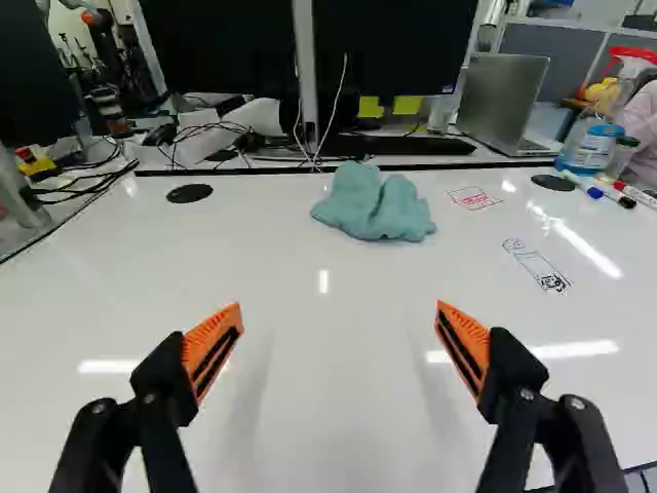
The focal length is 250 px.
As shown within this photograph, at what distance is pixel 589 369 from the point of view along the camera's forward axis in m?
0.238

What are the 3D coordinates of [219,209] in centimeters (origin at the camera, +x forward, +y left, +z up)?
(45.4, 21.9, 8.7)

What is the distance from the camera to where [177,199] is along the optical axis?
0.456m

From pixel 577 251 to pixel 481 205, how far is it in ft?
0.554

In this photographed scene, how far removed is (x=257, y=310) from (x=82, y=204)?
44.9 cm

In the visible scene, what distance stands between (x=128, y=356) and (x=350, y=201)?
0.365 metres

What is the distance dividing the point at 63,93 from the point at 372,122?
2.980ft

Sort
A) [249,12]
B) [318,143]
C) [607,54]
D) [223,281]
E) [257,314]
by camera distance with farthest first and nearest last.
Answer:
[607,54], [318,143], [249,12], [223,281], [257,314]

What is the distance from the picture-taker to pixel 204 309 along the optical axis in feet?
0.933

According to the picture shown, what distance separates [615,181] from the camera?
22.24 inches

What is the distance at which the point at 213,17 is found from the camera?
0.473 metres

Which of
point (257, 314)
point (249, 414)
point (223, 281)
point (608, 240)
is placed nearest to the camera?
point (249, 414)

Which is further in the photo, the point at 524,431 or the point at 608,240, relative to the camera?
the point at 608,240

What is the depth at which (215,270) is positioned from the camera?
333 mm

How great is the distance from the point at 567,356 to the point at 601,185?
523 millimetres

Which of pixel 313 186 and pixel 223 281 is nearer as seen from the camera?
pixel 223 281

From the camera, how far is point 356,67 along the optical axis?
594 millimetres

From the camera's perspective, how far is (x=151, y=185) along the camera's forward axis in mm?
524

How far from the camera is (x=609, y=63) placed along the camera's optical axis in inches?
74.21

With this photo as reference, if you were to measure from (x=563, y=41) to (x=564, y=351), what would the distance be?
280.7 cm

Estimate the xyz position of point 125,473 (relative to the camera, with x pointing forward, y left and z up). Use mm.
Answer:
(166, 150, -155)

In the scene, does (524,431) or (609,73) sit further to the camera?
(609,73)

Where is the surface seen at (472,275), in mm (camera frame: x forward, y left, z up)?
(337, -187, -28)
